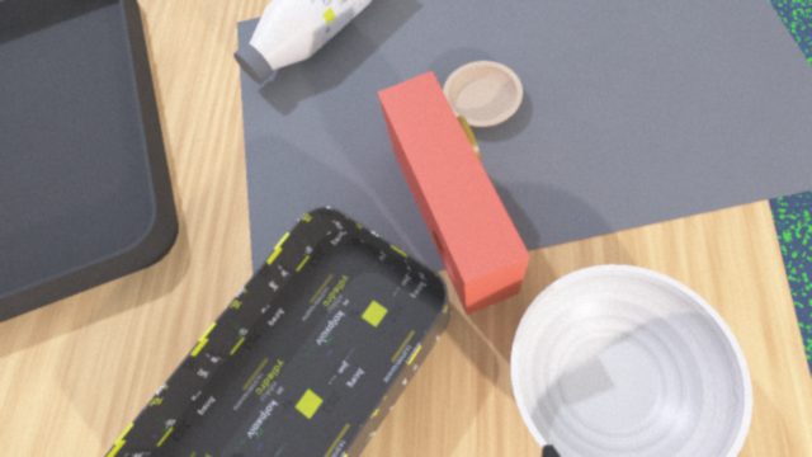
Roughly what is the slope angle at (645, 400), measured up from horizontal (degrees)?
0
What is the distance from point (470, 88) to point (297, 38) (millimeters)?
139
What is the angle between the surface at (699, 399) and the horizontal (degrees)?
40
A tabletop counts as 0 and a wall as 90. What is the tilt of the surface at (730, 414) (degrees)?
76
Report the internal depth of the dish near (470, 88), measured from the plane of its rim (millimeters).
8
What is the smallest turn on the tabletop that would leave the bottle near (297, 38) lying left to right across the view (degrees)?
48
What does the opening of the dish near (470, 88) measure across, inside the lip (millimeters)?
51
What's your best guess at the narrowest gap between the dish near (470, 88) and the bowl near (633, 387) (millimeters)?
131
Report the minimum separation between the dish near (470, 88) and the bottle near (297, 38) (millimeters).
101
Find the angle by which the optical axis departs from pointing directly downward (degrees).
24
